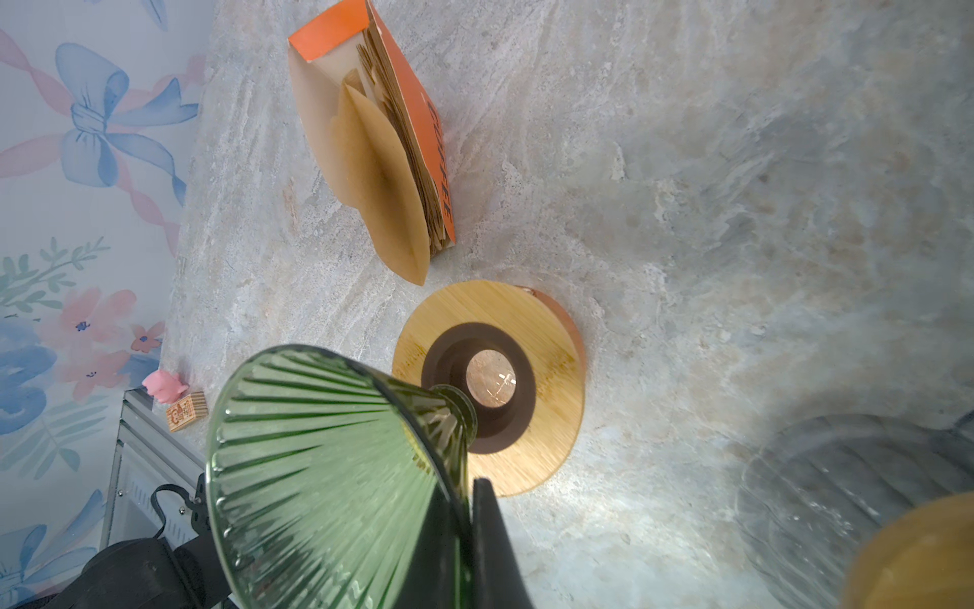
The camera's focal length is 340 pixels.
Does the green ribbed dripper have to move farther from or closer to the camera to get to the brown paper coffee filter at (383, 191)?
farther
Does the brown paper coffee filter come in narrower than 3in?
yes
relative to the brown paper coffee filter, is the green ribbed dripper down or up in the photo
down
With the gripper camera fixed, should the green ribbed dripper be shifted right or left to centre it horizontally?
right
